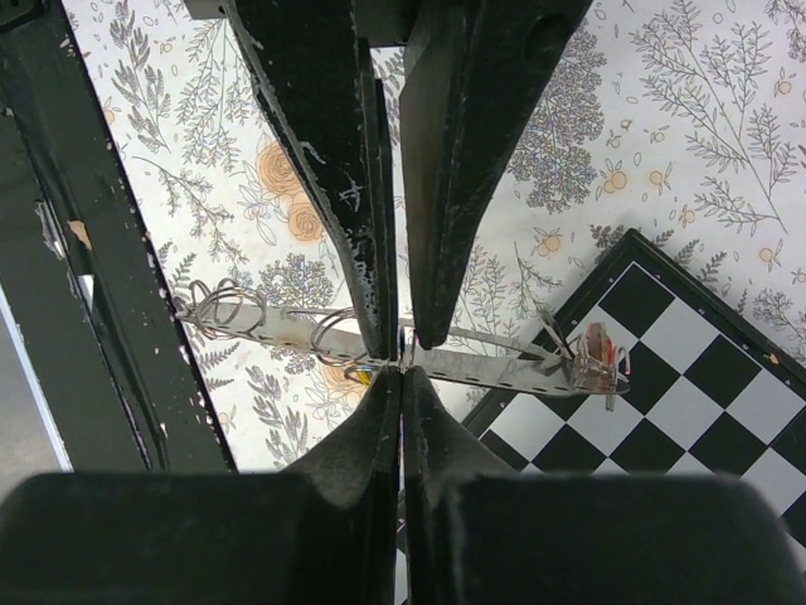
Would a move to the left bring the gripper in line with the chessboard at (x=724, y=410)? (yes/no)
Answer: no
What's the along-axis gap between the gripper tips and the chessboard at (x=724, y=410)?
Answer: 3.6 in
